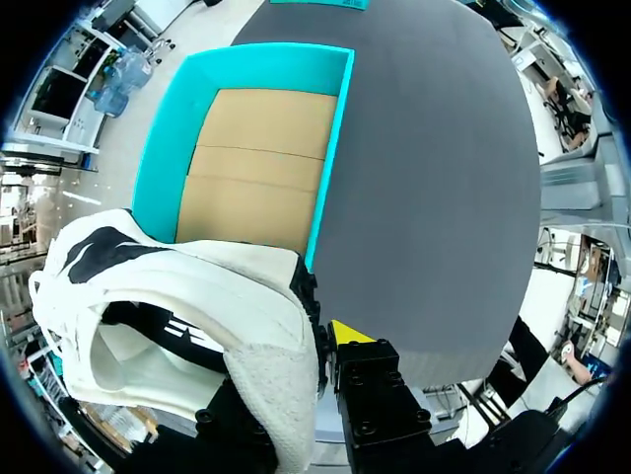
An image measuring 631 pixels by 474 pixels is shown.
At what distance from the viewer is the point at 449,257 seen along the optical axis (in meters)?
0.364

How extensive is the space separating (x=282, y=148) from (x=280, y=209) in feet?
0.375

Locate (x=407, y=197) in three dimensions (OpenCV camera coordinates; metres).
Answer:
(0.175, -0.082, 0.357)

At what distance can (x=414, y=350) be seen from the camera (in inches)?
15.18

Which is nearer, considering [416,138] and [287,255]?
[287,255]

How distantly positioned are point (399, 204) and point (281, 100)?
0.309 m

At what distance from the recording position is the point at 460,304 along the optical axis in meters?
0.373

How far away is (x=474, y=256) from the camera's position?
362 mm

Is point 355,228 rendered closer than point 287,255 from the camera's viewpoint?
No

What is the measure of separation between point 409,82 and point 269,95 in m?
0.312

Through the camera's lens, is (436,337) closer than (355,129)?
No

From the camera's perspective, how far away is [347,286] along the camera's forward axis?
375 millimetres

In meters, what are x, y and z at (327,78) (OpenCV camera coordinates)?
(0.024, -0.282, 0.279)

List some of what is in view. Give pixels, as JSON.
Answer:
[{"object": "held shoe", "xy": [197, 295]}]

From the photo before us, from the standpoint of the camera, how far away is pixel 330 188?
1.180 feet

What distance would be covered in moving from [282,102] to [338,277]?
0.360 m

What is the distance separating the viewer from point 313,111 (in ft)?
1.127

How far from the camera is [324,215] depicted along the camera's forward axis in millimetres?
364
